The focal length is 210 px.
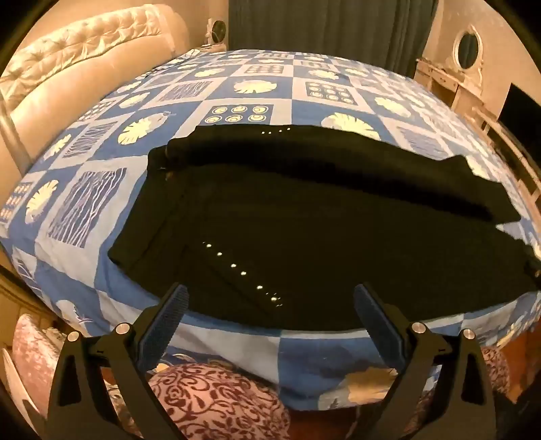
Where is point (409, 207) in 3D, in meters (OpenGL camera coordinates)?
(0.201, 0.030, -0.252)

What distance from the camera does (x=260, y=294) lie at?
0.18 metres

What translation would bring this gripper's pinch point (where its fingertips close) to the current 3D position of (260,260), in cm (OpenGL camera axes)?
(-0.9, 0.4, -7.0)

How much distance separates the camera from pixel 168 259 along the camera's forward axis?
19.7 centimetres

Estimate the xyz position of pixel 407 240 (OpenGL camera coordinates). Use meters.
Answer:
(0.172, -0.015, -0.221)

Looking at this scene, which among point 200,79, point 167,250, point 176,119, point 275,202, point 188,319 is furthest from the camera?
point 200,79

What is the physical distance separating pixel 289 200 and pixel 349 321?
15.1 cm

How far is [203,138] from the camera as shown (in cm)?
27.3

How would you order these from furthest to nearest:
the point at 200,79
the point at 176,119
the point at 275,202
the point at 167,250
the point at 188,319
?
1. the point at 200,79
2. the point at 176,119
3. the point at 275,202
4. the point at 167,250
5. the point at 188,319

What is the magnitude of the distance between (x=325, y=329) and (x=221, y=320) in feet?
0.31

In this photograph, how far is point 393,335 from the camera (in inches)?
2.53

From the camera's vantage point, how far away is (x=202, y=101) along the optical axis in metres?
0.46

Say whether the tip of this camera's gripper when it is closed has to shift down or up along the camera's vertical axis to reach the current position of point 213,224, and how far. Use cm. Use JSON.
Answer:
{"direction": "up", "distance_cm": 3.9}

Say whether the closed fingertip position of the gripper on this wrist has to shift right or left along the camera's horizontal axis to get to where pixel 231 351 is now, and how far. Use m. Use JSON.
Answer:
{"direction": "left", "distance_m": 0.035}

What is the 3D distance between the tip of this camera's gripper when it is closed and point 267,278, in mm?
61

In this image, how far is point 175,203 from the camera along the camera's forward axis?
240mm

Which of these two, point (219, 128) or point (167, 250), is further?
point (219, 128)

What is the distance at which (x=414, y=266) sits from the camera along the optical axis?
0.20m

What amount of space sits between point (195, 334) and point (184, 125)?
0.40 m

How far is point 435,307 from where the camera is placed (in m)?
0.17

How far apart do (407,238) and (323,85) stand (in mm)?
607

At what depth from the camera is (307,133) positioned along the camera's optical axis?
27.2 cm

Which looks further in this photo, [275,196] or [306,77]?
[306,77]

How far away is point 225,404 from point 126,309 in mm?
139

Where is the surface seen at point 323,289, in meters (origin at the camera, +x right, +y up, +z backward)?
(0.050, -0.058, -0.186)

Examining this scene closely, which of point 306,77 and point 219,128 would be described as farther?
point 306,77

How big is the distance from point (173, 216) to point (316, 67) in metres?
0.99
